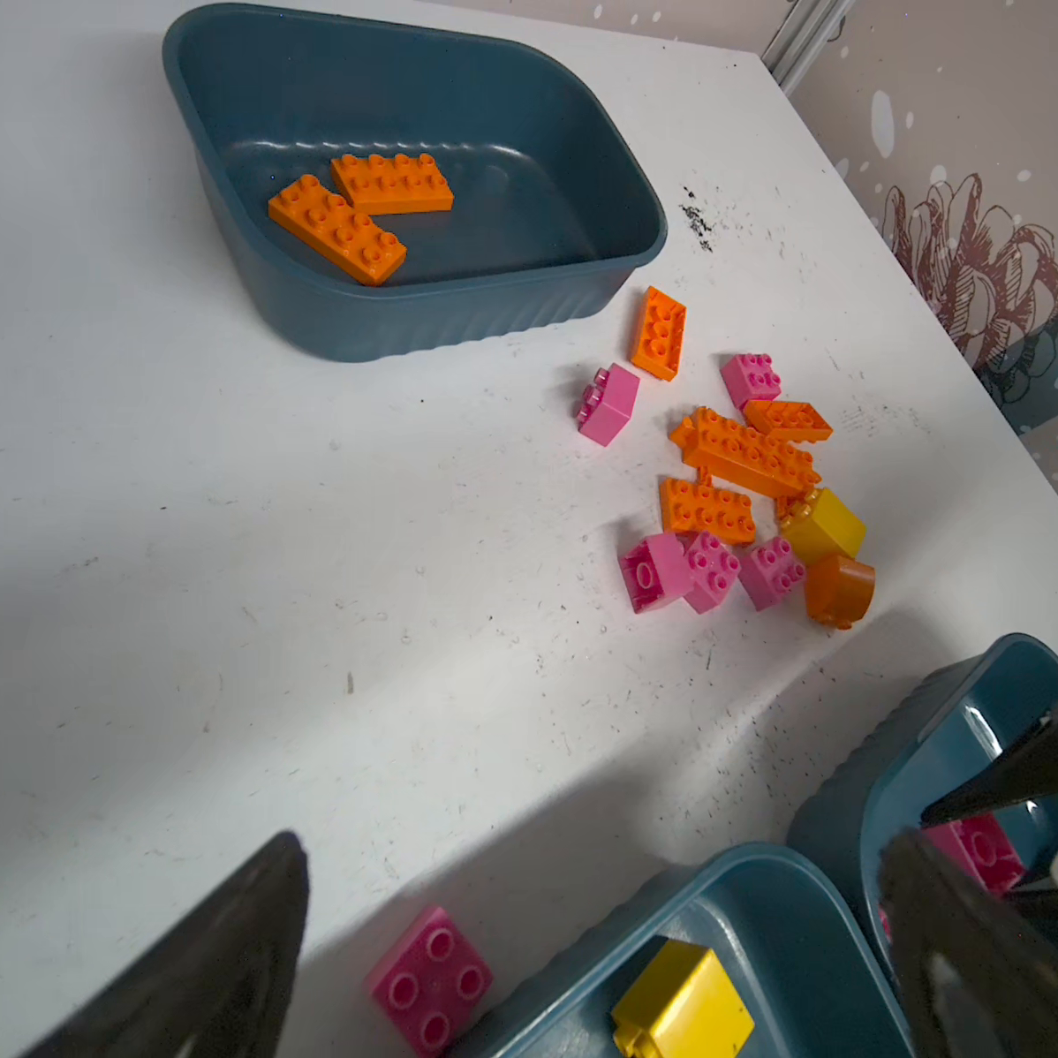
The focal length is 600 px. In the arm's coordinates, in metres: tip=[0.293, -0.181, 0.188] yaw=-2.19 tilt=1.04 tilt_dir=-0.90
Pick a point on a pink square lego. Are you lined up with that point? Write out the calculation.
Pink square lego: pixel (429, 980)
Spot straight below the gripper: (394, 869)
Offset right in the picture ≈ 0.013 m
Offset up in the picture ≈ -0.032 m
Picture right, in the arm's axes = (cos(yaw), sin(yaw)) = (cos(-2.19), sin(-2.19)) = (-0.580, -0.814)
Picture up, in the arm's axes = (-sin(yaw), cos(yaw)) = (0.814, -0.580)
Move = offset right × picture right + offset up × picture up = 0.013 × (-0.580, -0.814) + (-0.032) × (0.814, -0.580) = (-0.034, 0.008) m
Target = tip + move = (0.293, -0.181) + (-0.034, 0.008) = (0.259, -0.173) m
Length of the move = √((-0.034)² + 0.008²) = 0.035 m
Lined up (within 0.02 m)? 0.035 ≥ 0.02, so no
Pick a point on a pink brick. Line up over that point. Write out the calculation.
Pink brick: pixel (712, 561)
Spot straight below the gripper: (394, 869)
Offset right in the picture ≈ 0.153 m
Offset up in the picture ≈ 0.144 m
Picture right, in the arm's axes = (cos(yaw), sin(yaw)) = (cos(-2.19), sin(-2.19)) = (-0.580, -0.814)
Picture up, in the arm's axes = (-sin(yaw), cos(yaw)) = (0.814, -0.580)
Move = offset right × picture right + offset up × picture up = 0.153 × (-0.580, -0.814) + 0.144 × (0.814, -0.580) = (0.028, -0.208) m
Target = tip + move = (0.293, -0.181) + (0.028, -0.208) = (0.321, -0.389) m
Length of the move = √(0.028² + (-0.208)²) = 0.210 m
Lined up before moving (within 0.02 m)? 0.210 ≥ 0.02, so no
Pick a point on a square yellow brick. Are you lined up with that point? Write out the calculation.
Square yellow brick: pixel (682, 1017)
Spot straight below the gripper: (394, 869)
Offset right in the picture ≈ 0.107 m
Offset up in the picture ≈ -0.047 m
Picture right, in the arm's axes = (cos(yaw), sin(yaw)) = (cos(-2.19), sin(-2.19)) = (-0.580, -0.814)
Picture up, in the arm's axes = (-sin(yaw), cos(yaw)) = (0.814, -0.580)
Move = offset right × picture right + offset up × picture up = 0.107 × (-0.580, -0.814) + (-0.047) × (0.814, -0.580) = (-0.100, -0.060) m
Target = tip + move = (0.293, -0.181) + (-0.100, -0.060) = (0.193, -0.241) m
Length of the move = √((-0.100)² + (-0.060)²) = 0.117 m
Lined up (within 0.02 m)? 0.117 ≥ 0.02, so no
